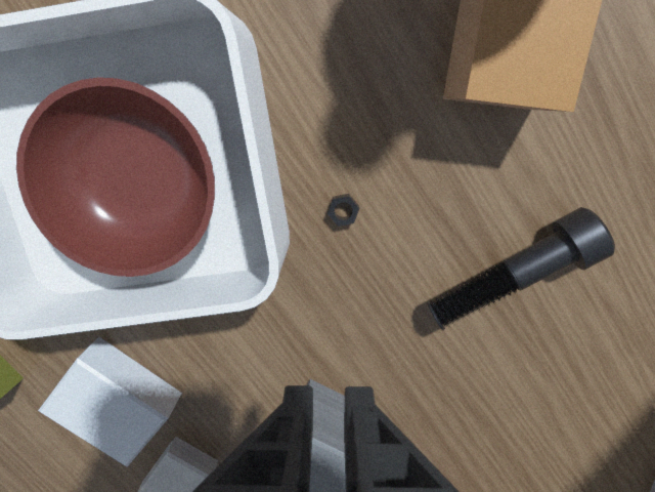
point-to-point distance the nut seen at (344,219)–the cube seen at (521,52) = 96mm.
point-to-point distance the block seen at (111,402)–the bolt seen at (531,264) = 204mm.
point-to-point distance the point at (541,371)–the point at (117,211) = 222mm.
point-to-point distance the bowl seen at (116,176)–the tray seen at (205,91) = 55mm.
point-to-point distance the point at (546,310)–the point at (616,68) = 112mm.
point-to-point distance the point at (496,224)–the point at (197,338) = 157mm.
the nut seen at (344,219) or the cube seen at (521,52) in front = The cube.
